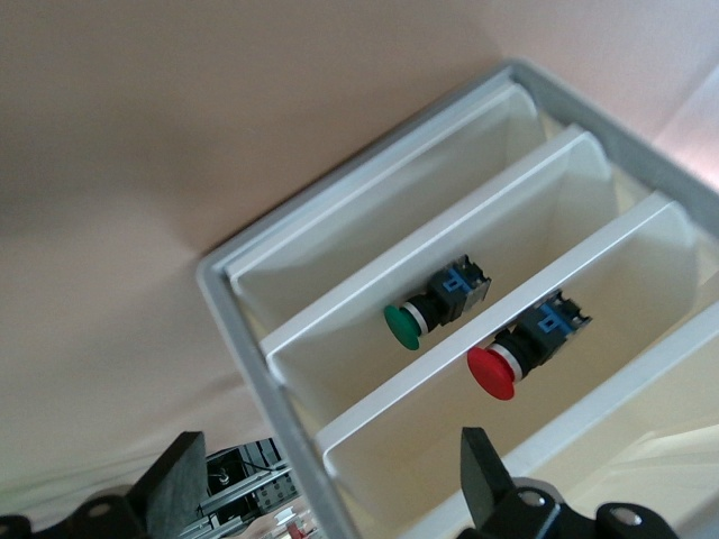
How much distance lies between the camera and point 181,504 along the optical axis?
0.13 metres

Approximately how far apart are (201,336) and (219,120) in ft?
0.69

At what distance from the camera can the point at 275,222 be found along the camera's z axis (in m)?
0.30

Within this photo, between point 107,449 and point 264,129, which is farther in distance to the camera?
point 107,449

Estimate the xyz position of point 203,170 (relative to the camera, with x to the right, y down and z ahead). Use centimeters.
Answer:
(-9.4, -6.2, 25.7)

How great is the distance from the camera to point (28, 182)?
8.23 inches

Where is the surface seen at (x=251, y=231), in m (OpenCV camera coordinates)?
(-0.077, -0.029, 0.301)

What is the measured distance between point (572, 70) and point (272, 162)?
28.1cm

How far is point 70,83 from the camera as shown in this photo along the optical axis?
188mm

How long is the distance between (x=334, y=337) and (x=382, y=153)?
0.428 ft

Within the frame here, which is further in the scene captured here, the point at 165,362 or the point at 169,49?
the point at 165,362

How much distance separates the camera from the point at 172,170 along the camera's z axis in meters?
0.25

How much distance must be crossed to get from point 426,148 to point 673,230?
16.4 centimetres

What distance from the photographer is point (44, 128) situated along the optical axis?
0.642 ft

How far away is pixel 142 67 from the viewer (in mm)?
198

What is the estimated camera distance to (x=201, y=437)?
0.15 m
